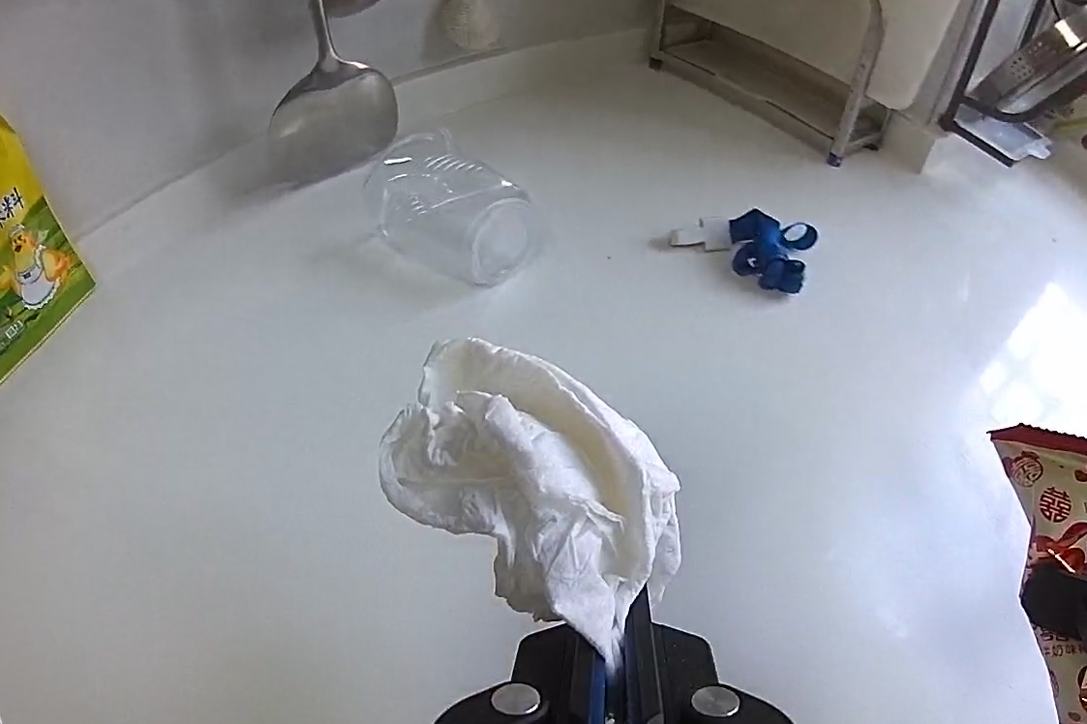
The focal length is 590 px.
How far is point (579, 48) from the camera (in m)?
0.449
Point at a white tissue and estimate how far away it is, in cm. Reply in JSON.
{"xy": [507, 448], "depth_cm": 10.1}
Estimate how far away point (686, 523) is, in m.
0.245
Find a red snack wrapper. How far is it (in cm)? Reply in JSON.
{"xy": [1067, 483], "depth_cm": 12.8}
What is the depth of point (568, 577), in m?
0.096
